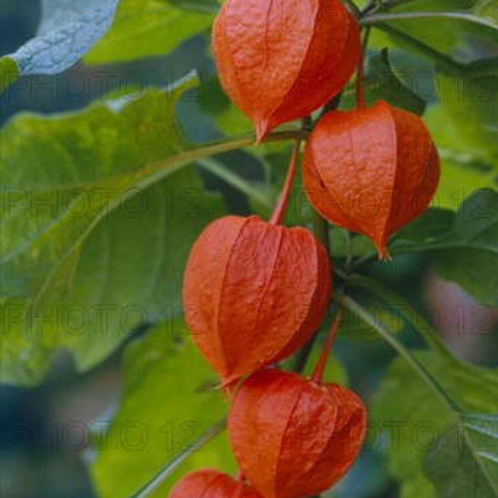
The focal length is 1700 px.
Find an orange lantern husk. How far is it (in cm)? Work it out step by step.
Location: (254, 293)
Edges: (217, 373), (284, 227)
Size in the image = sqrt((284 - 217)^2 + (373 - 227)^2) = 161 px
True size ≈ 4.8 cm
Distance from the camera = focal length * true size / size in the image = 1700 * 4.8 / 161 = 50.7 cm
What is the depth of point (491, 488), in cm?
57.4
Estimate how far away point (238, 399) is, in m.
0.521
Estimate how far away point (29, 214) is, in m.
0.559
